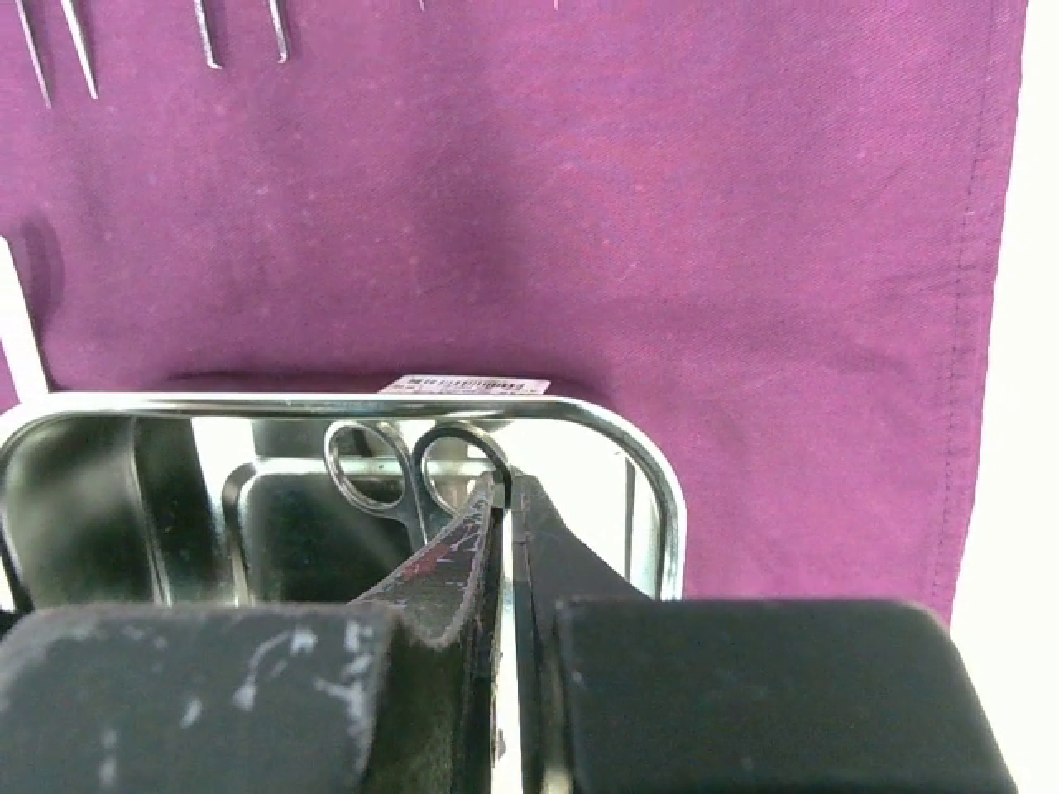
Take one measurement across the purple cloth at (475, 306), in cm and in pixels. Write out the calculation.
Actual size: about 25.2 cm
Edge pixels: (33, 306), (990, 306)
Size in pixels = 990 - 33 = 957 px
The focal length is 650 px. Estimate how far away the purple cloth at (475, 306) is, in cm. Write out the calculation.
Distance = focal length * actual size / size in pixels = 650 * 25.2 / 957 = 17.1 cm
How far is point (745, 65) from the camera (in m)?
0.15
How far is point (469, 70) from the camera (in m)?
0.15
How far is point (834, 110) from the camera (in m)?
0.15
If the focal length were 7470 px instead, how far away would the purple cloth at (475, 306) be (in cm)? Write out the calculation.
Distance = focal length * actual size / size in pixels = 7470 * 25.2 / 957 = 196.7 cm
